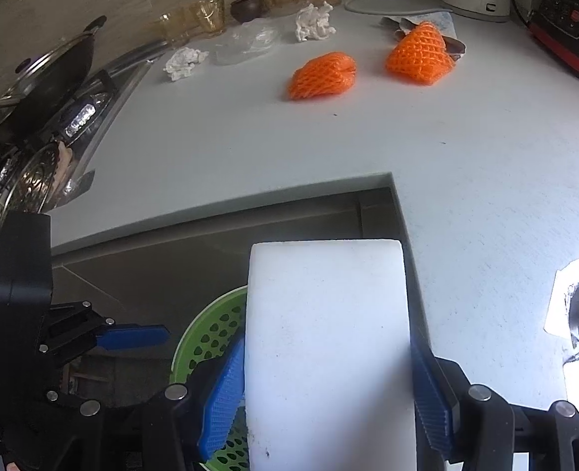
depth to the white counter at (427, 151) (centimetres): 24.5
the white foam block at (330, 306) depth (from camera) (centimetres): 10.8
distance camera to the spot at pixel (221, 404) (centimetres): 7.8
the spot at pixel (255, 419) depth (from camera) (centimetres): 9.2
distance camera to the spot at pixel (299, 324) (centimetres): 10.6
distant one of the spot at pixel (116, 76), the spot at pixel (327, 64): spot at pixel (116, 76)
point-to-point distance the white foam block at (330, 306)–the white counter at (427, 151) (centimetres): 20.0
